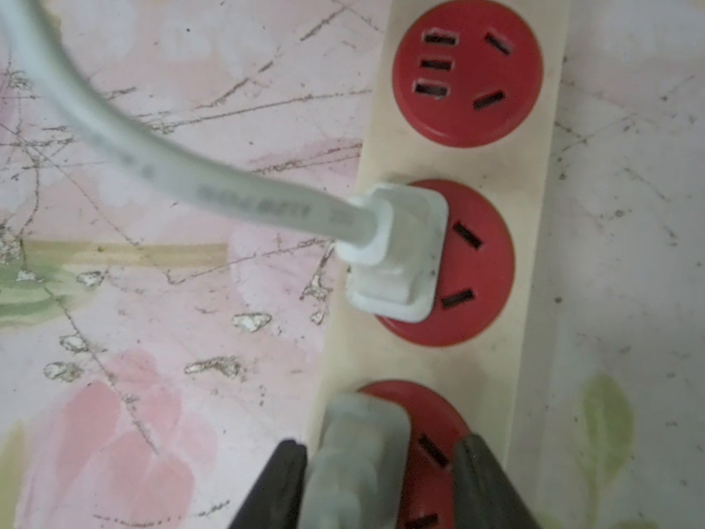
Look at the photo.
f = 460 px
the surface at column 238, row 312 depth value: 16.0 centimetres.
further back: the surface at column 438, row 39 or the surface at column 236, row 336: The surface at column 236, row 336.
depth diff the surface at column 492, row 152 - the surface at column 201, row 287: -5.2 centimetres.
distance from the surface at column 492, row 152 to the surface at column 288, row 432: 10.1 centimetres.
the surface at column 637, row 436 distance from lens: 12.7 centimetres.
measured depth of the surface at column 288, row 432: 15.3 centimetres.
